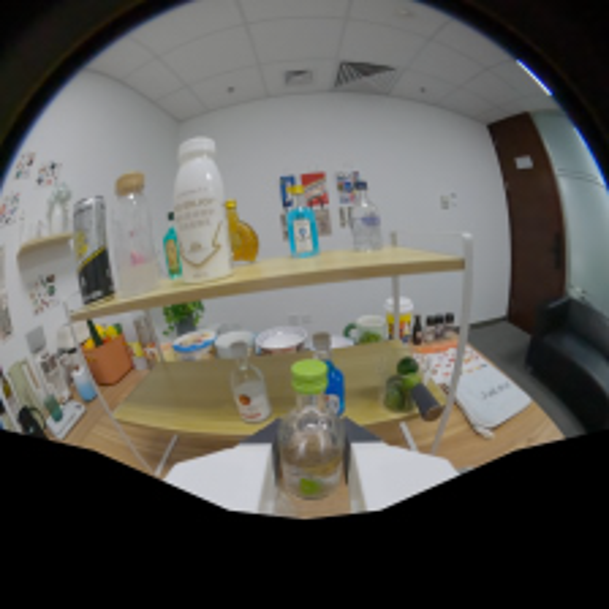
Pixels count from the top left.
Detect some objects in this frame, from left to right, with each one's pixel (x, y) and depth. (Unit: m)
glass bottle with cork: [134, 256]; 0.198 m
green glass bottle: [169, 243]; 0.293 m
white plastic bottle: [199, 218]; 0.183 m
white bowl: [224, 343]; 0.666 m
amber glass bottle: [243, 237]; 0.301 m
clear bottle with white label: [251, 398]; 0.237 m
white bowl: [281, 338]; 0.702 m
small blue bottle: [303, 227]; 0.286 m
small blue bottle: [335, 390]; 0.234 m
white bowl: [338, 341]; 0.700 m

